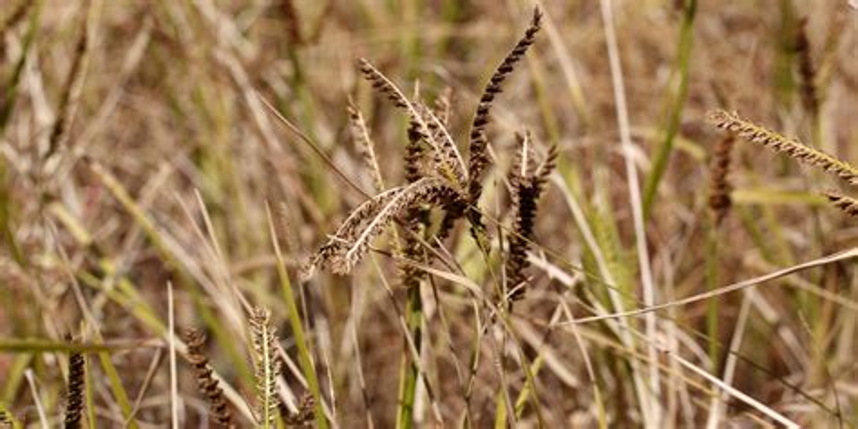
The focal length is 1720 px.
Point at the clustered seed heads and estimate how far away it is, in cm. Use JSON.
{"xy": [422, 180], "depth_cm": 52.0}
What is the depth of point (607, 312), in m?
0.725
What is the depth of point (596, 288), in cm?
74.8
